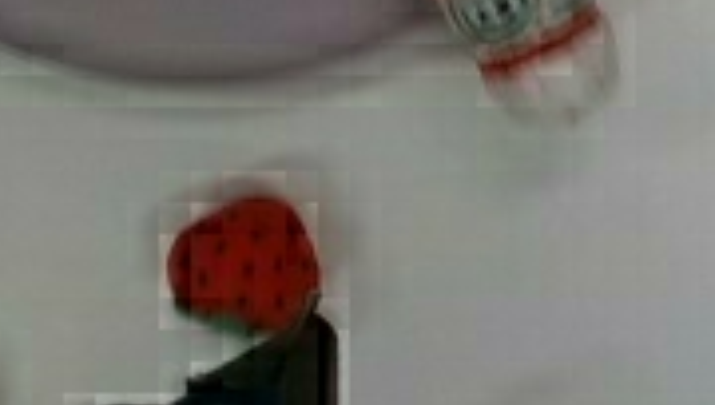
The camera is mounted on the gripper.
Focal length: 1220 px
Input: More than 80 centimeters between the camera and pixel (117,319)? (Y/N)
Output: N.
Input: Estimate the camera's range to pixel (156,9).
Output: Around 33.3 centimeters.
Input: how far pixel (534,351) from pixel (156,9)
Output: Around 13.7 centimeters.
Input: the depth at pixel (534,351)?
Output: Around 32.7 centimeters.
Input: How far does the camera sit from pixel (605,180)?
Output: Around 33.5 centimeters.
